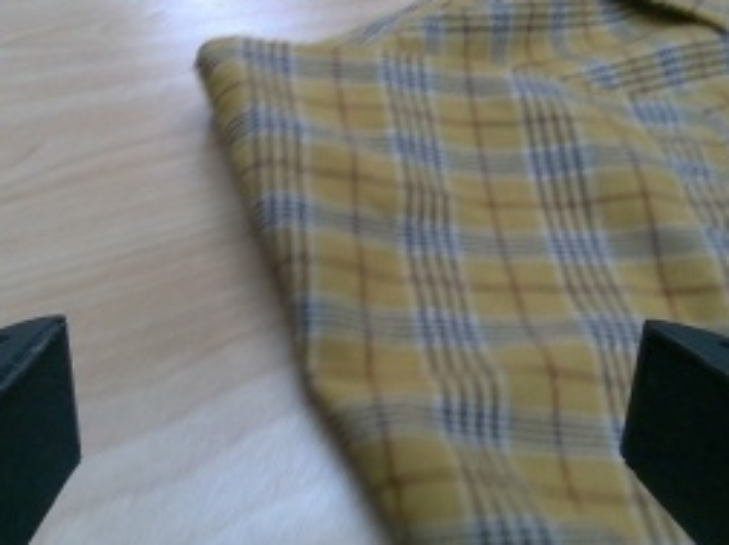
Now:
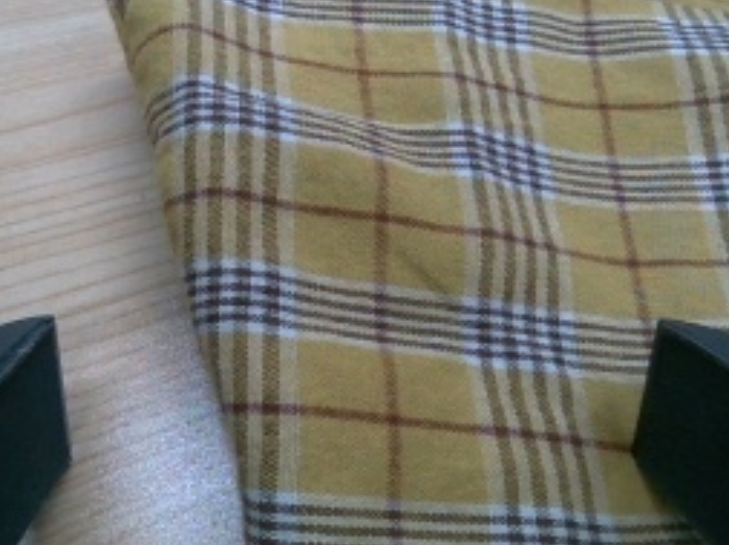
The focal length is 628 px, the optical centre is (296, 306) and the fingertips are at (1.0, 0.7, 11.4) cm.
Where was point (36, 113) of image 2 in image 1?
[149, 134]
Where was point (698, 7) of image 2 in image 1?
[532, 74]
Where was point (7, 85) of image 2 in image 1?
[130, 117]
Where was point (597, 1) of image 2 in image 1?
[474, 69]
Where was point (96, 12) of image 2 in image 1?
[184, 75]
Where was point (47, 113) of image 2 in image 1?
[156, 134]
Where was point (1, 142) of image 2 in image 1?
[131, 150]
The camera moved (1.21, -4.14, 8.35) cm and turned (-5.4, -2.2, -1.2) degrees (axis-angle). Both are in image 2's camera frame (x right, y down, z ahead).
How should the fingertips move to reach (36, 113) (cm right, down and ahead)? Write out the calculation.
In image 1: (149, 134)
Lens distortion: small
With the camera's turn undone = (149, 134) rotated by (5.4, 2.2, 1.2) degrees = (174, 67)
Shift in x = 174 - 36 = 138 px
Pixels from centre = 174 - 296 = -122 px
Depth = (focal length × move right - pixels from centre × move ahead) / shift = (628 × 1.21 - (-122) × 8.35) / 138 = (759.88 - (-1018.7)) / 138 = 1778.58 / 138 = 12.9 cm
Right of the camera = (x - centre x) × depth / focal length = (36 - 296) × 12.9 / 628 = -5.3 cm
Down from the camera = (y - centre y) × depth / focal length = (113 - 306) × 12.9 / 628 = -4.0 cm
From the fingertips = (right, down, depth) - fingertips = (-5.3, -4.0, 12.9) - (1.0, 0.7, 11.4) = (-6.3, -4.7, 1.5) cm
Is that point where the fingertips would close? no
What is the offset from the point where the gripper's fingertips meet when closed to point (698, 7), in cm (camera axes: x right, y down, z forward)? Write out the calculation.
In image 1: (532, 74)
Lens distortion: small
With the camera's turn undone = (532, 74) rotated by (5.4, 2.2, 1.2) degrees = (576, 5)
Shift in x = 576 - 698 = -122 px
Pixels from centre = 576 - 296 = 280 px
Depth = (focal length × move right - pixels from centre × move ahead) / shift = (628 × 1.21 - 280 × 8.35) / (-122) = (759.88 - 2338) / (-122) = -1578.12 / (-122) = 12.9 cm
Right of the camera = (x - centre x) × depth / focal length = (698 - 296) × 12.9 / 628 = 8.3 cm
Down from the camera = (y - centre y) × depth / focal length = (7 - 306) × 12.9 / 628 = -6.1 cm
From the fingertips = (right, down, depth) - fingertips = (8.3, -6.1, 12.9) - (1.0, 0.7, 11.4) = (7.3, -6.8, 1.5) cm
Is that point where the fingertips would close? no
